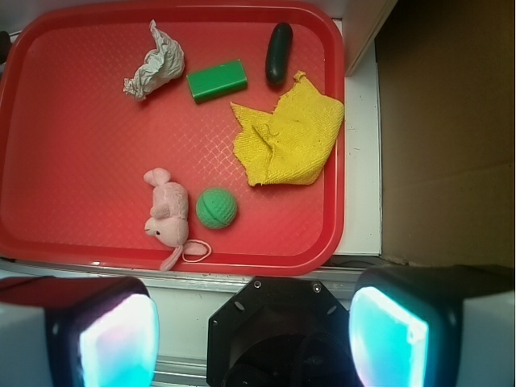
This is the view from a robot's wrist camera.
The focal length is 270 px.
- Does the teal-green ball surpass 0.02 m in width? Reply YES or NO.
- YES.
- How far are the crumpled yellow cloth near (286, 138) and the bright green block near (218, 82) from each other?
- Around 0.090 m.
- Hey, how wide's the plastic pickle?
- Around 0.023 m.
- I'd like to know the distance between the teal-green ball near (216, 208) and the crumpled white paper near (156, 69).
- Around 0.147 m.
